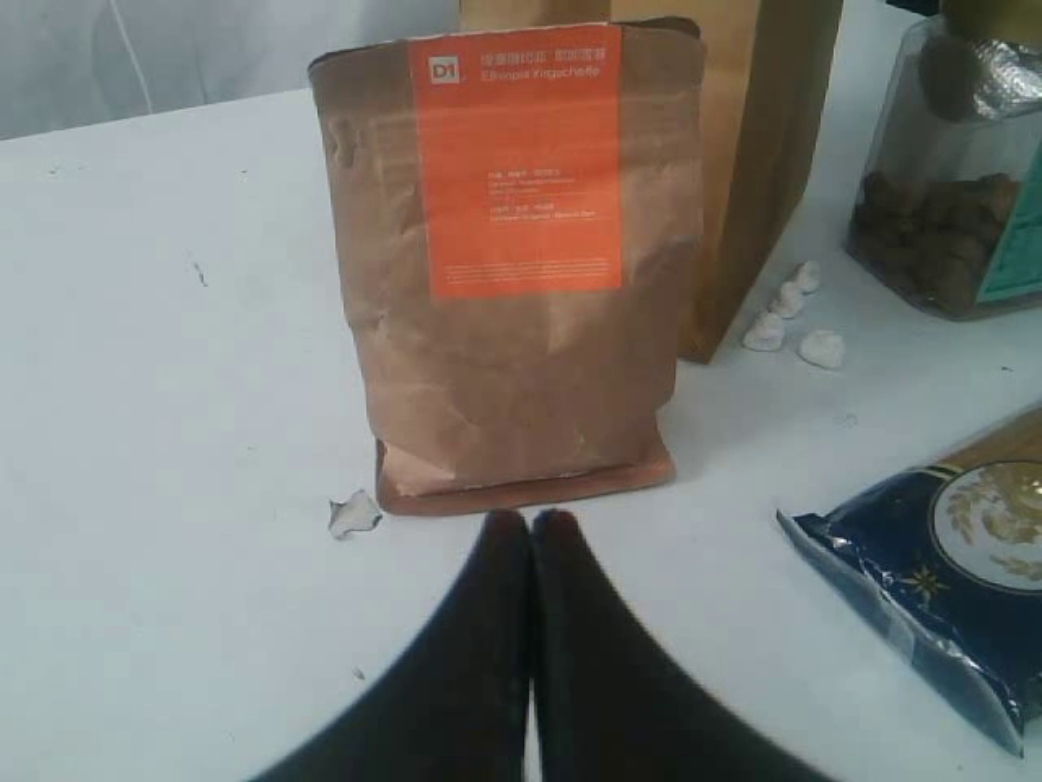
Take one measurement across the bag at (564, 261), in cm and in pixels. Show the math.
True size ~ 12.4 cm
Opposite edges: (341, 287), (696, 246)
Apparent size = sqrt((696 - 341)**2 + (287 - 246)**2) = 357 px
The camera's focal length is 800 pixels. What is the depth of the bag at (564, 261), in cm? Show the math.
Depth = focal length * true size / apparent size = 800 * 12.4 / 357 = 27.8 cm
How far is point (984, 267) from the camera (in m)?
0.402
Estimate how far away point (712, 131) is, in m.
0.325
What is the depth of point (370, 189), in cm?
26.3
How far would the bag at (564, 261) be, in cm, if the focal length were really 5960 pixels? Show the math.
Depth = focal length * true size / apparent size = 5960 * 12.4 / 357 = 207.0 cm
